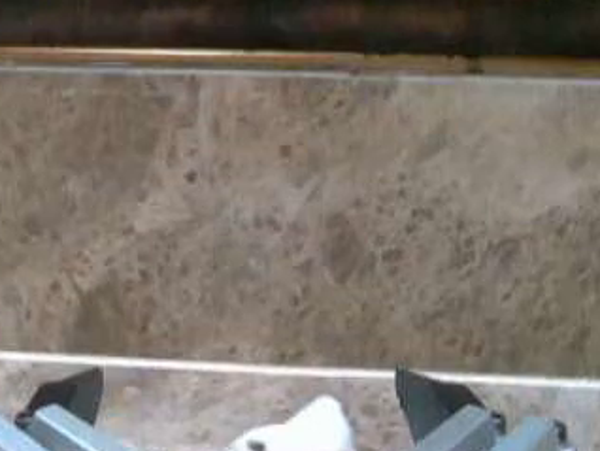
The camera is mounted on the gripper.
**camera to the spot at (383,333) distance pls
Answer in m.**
That's 0.320 metres.

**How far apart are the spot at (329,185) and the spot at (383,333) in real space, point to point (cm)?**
It's about 6.6 centimetres.

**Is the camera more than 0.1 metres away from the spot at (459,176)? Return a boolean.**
true

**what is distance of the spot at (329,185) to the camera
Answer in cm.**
Maybe 29.7 centimetres.

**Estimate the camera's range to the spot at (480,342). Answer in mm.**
Somewhere near 323 millimetres.

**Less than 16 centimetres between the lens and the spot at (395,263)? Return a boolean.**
false

